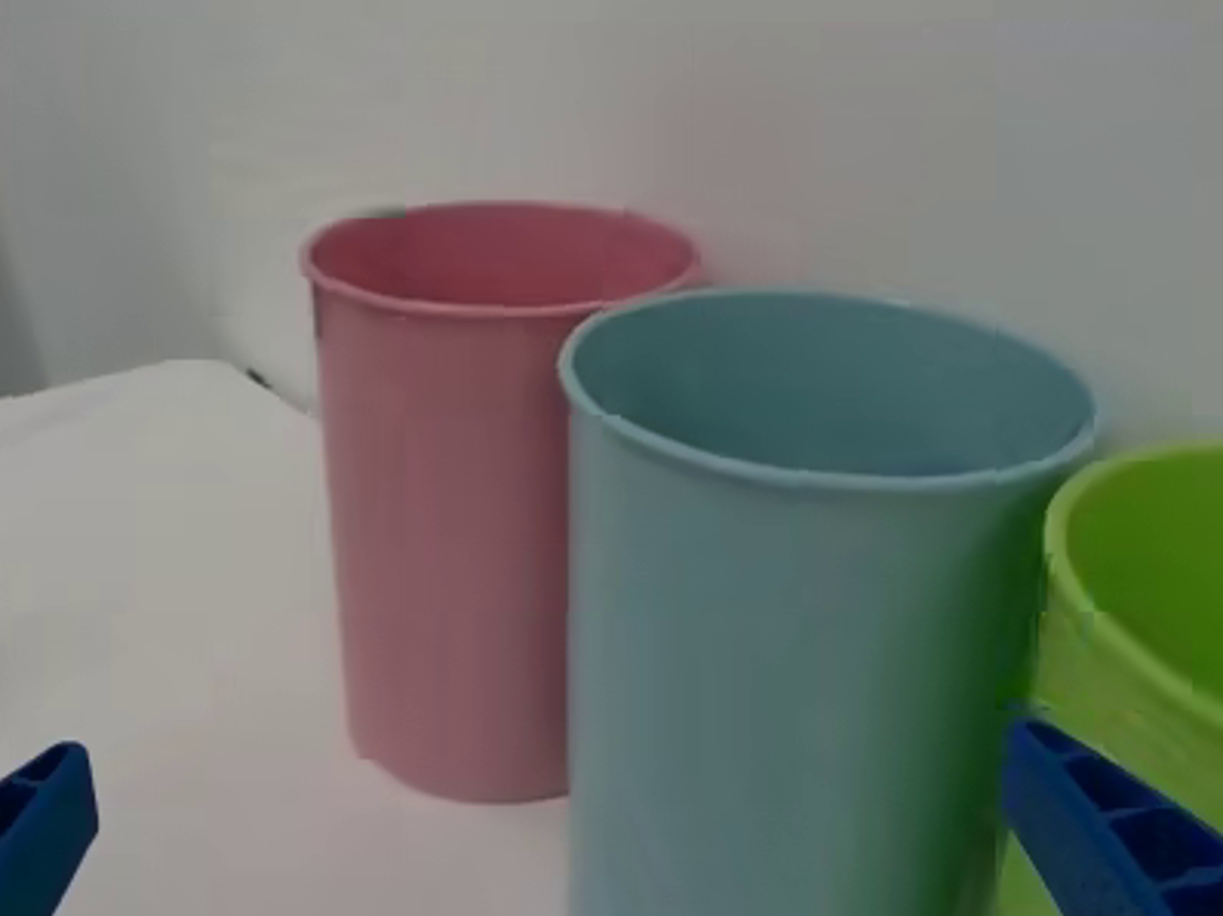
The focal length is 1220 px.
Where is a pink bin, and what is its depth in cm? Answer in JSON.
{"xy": [444, 410], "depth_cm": 43.7}
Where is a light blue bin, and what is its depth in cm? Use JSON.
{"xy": [800, 616], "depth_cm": 32.0}
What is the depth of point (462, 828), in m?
0.498
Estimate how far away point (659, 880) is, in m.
0.381
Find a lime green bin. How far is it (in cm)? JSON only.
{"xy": [1166, 622], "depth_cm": 33.3}
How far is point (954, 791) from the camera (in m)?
0.352
